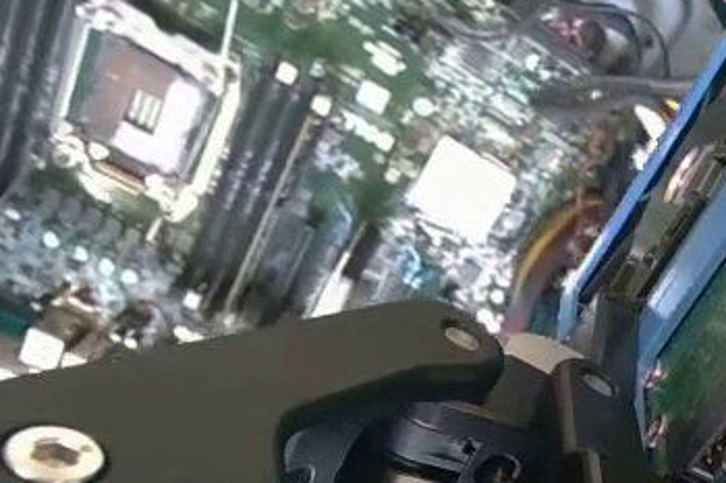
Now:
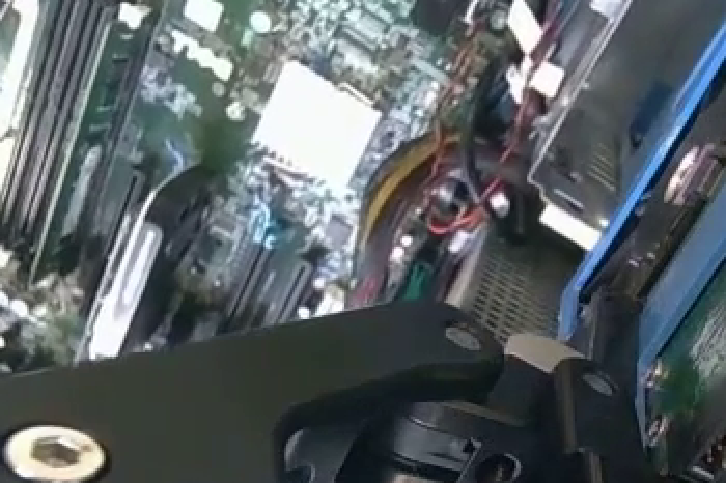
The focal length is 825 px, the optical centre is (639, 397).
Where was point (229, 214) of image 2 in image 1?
[378, 259]
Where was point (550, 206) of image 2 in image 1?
hidden
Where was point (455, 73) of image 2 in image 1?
[578, 144]
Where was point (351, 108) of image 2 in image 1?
[492, 173]
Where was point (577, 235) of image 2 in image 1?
hidden
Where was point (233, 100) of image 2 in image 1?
[391, 167]
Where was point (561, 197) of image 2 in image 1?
hidden
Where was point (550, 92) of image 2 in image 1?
hidden
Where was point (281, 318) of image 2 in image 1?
hidden
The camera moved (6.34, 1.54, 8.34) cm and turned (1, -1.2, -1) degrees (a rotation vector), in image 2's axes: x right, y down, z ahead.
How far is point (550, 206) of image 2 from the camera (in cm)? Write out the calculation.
Same point in image 1: hidden, so can't triangulate
Depth ≈ 27.0 cm
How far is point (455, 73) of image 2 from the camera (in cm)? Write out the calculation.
Same point in image 1: (578, 144)
Lens distortion: small
Without the rotation = (578, 144) rotated by (-1, 1.2, 1) degrees = (600, 159)
Parallax in x = 600 − 455 = 145 px
Pixels from centre = 600 − 639 = -39 px
Depth = (focal length × move right − pixels from centre × move ahead) / parallax = (825 × 6.34 − (-39) × 8.34) / 145 = (5230.5 − (-325.26)) / 145 = 5555.76 / 145 = 38.3 cm
